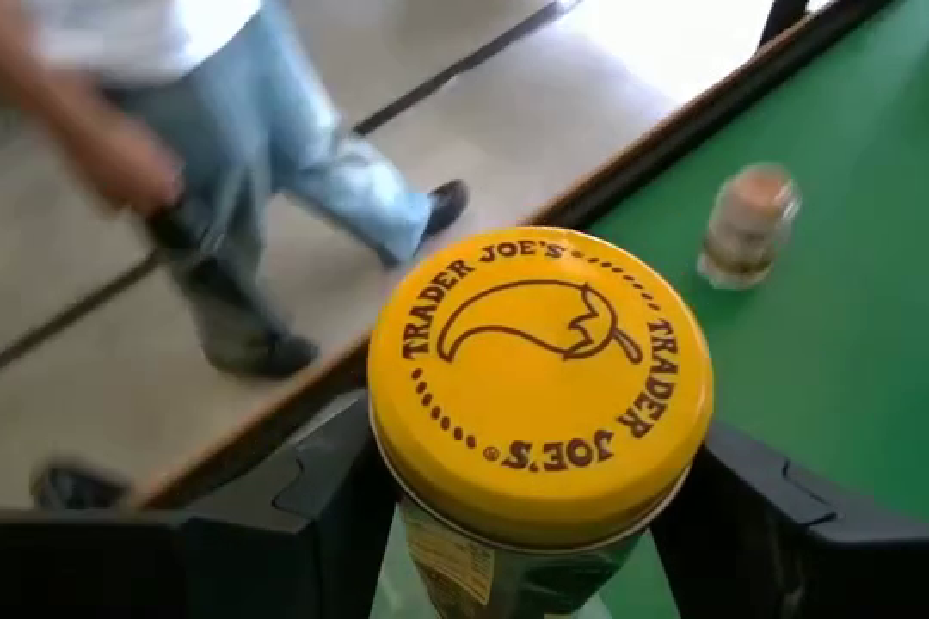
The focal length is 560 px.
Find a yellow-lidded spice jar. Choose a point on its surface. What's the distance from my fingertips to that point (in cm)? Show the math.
Where the fingertips would meet: at (518, 412), depth ≈ 11.0 cm
Yellow-lidded spice jar: at (539, 372), depth ≈ 7.5 cm
Ahead = object depth - fingertip depth = 7.5 - 11.0 = -3.5 cm
Right of the fingertips ≈ 0.0 cm
Down from the fingertips ≈ -1.1 cm
Distance = √(ahead² + right² + down²) = √((-3.5)² + 0.0² + (-1.1)²) = 3.7 cm
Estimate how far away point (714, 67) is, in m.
1.636
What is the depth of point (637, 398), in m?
0.072
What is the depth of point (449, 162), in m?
1.578
